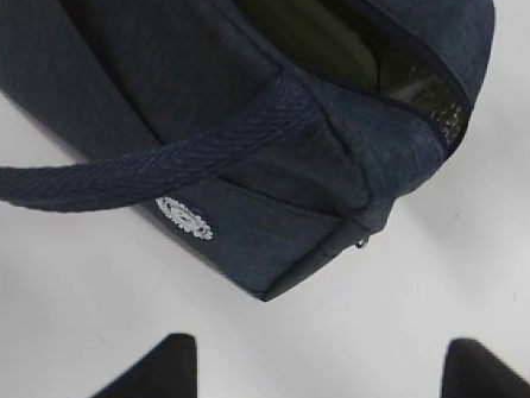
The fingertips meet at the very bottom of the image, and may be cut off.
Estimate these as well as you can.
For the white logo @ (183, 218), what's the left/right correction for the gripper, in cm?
left by 6.7
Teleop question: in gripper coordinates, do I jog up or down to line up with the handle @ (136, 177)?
up
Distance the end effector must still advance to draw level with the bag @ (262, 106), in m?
0.060
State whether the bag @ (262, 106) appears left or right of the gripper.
left
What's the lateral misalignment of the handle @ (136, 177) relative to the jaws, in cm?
left by 4.9
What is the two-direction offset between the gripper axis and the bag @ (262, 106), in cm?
left by 1.7, up by 5.0
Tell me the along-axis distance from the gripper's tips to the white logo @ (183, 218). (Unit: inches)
6.5
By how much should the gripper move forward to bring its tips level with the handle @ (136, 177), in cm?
4.6
